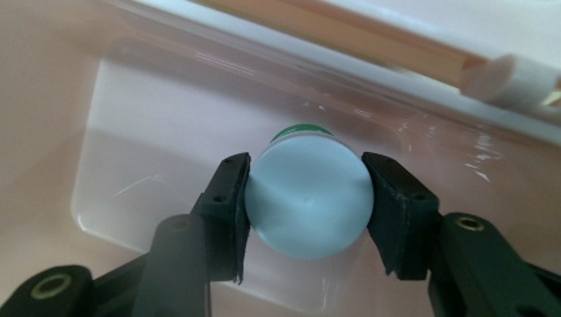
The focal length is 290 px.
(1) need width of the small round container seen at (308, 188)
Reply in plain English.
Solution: Looks like 3.9 centimetres.
